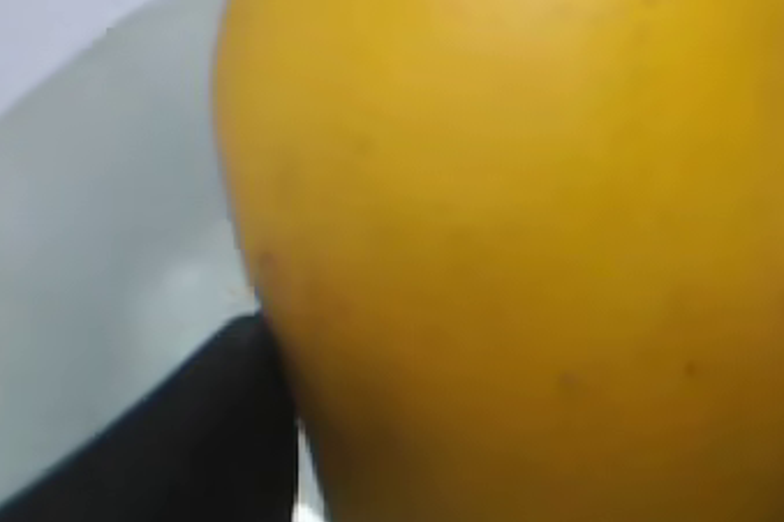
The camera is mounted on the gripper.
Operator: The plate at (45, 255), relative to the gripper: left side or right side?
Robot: left
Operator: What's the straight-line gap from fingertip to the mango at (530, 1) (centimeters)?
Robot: 5.5 centimeters
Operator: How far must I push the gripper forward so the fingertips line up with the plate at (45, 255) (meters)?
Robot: 0.151 meters
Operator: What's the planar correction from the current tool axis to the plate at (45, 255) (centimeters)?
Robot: left: 12.9 centimeters and down: 6.2 centimeters
